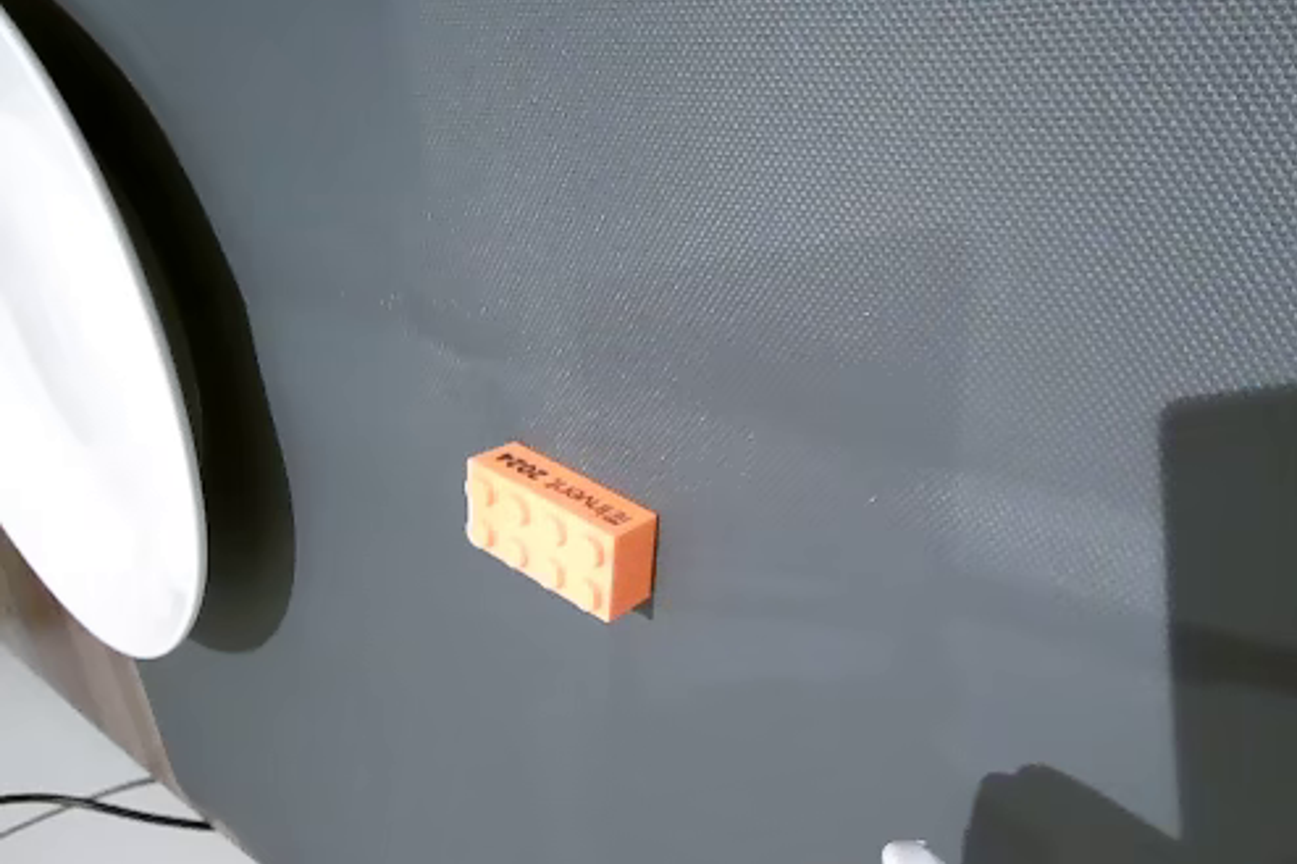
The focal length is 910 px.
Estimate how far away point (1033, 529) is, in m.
0.116
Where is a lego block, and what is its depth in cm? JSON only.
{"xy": [560, 523], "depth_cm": 15.4}
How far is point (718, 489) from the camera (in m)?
0.146
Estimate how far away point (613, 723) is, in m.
0.186
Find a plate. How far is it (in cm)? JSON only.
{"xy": [93, 384], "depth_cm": 25.9}
